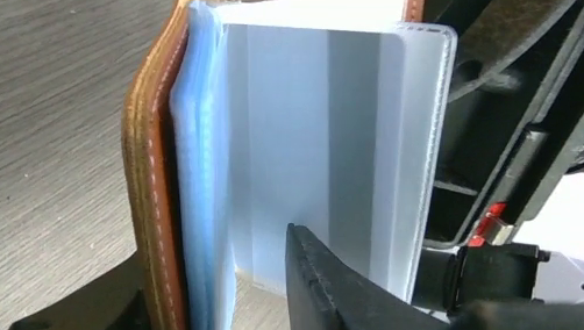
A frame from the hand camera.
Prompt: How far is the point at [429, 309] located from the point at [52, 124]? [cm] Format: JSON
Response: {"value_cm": 42.5}

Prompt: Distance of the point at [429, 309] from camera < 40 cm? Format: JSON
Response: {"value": false}

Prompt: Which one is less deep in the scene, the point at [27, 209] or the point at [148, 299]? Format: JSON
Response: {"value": "point at [148, 299]"}

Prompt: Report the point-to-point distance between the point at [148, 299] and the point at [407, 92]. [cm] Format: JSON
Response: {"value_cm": 7.2}

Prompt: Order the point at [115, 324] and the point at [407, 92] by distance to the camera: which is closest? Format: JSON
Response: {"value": "point at [115, 324]"}

